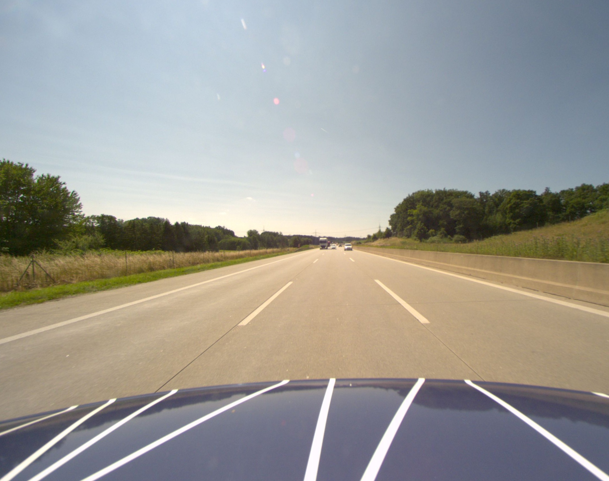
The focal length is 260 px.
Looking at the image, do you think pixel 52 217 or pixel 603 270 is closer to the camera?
pixel 603 270

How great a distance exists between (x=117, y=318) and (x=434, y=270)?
13821 millimetres

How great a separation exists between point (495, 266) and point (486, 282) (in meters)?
0.77

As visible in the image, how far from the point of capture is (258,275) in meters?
15.3

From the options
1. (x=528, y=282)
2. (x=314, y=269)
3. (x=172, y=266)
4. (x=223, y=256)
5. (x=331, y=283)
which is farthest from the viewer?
(x=223, y=256)

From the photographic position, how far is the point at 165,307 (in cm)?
799

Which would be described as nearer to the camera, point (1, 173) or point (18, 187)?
point (1, 173)

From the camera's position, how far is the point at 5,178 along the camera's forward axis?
36.4 meters

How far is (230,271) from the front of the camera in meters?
18.9

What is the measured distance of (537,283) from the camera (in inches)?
274

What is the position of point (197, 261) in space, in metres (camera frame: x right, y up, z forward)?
(-10.01, -2.02, 26.58)

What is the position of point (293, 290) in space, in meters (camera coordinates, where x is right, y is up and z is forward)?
(-0.31, -1.85, 9.80)

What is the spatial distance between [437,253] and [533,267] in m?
7.52

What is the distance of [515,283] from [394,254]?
17.9 m

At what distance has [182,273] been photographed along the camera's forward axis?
65.1 feet

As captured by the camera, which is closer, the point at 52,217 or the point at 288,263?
the point at 288,263

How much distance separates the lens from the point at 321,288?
9846 mm

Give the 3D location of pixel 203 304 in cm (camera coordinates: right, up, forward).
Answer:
(-293, -191, 820)

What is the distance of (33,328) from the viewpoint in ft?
21.5

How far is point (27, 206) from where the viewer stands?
41.0 meters

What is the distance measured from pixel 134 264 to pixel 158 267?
1655 mm

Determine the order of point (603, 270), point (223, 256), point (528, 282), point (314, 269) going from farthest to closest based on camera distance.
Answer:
point (223, 256), point (314, 269), point (528, 282), point (603, 270)

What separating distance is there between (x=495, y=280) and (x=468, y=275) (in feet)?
6.28
